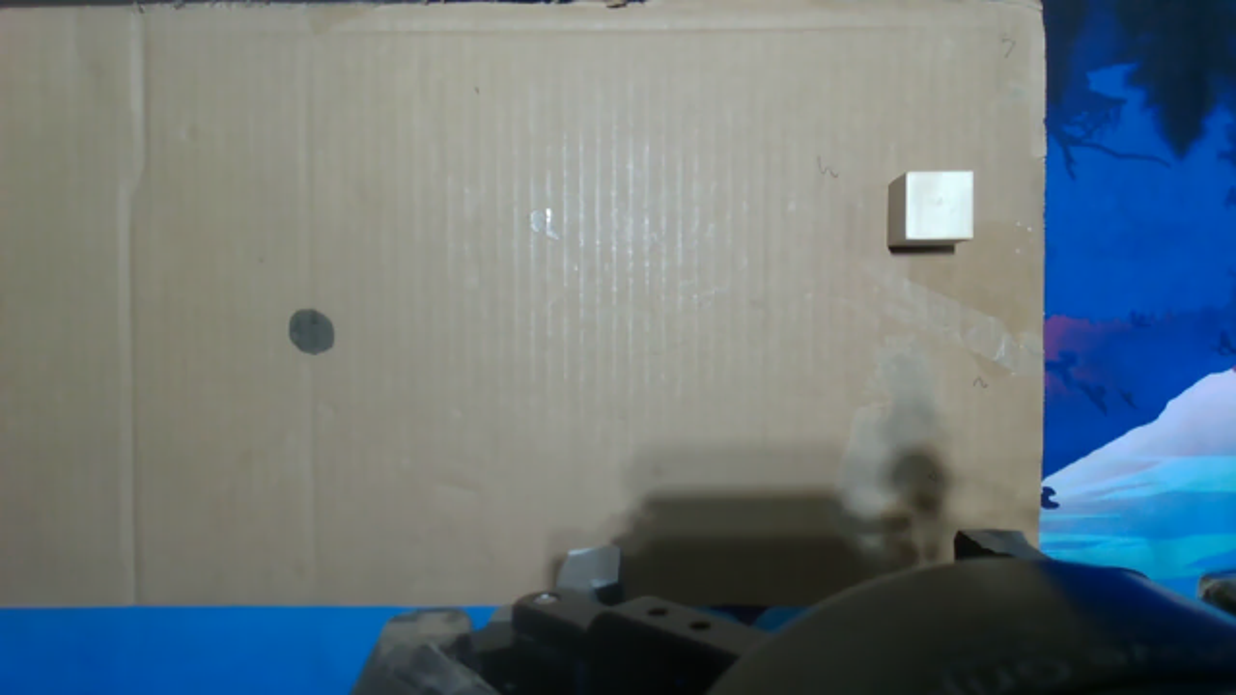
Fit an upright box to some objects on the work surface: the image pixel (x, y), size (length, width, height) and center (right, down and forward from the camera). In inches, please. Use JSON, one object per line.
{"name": "wooden cube", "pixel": [926, 209], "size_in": [1.2, 1.2, 1.4], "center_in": [5.5, -2.4, 15.7]}

